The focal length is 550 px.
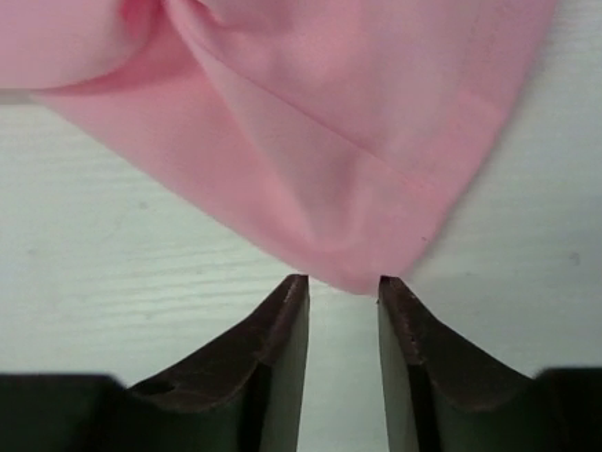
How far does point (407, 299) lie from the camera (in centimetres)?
12.0

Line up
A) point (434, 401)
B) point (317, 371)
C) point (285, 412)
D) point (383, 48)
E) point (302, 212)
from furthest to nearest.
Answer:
point (317, 371) > point (302, 212) > point (383, 48) > point (285, 412) > point (434, 401)

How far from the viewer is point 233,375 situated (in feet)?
0.27

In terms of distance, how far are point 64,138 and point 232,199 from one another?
63 mm

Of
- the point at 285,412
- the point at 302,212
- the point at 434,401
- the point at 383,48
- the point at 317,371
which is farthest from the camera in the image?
the point at 317,371

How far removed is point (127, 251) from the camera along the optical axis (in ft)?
0.66

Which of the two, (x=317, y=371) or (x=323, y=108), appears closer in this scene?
(x=323, y=108)

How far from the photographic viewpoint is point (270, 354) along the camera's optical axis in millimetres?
91

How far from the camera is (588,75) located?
0.16m

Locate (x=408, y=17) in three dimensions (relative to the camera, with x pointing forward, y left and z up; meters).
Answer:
(0.155, -0.031, 0.061)

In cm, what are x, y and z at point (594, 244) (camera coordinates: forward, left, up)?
(16.9, -9.5, -0.6)

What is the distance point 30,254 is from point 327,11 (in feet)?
0.46

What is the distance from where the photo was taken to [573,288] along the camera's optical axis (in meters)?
0.17

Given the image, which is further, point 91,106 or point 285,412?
point 91,106

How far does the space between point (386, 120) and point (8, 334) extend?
167 mm

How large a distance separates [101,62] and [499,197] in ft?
0.43

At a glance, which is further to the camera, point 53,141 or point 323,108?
point 53,141

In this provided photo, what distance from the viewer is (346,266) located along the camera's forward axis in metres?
0.18

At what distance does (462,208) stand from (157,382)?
0.12m

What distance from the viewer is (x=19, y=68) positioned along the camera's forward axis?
176mm

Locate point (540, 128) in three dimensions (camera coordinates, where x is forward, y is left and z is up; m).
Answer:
(0.163, -0.075, 0.030)

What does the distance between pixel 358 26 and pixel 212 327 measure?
0.12m

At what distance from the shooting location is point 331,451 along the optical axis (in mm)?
207
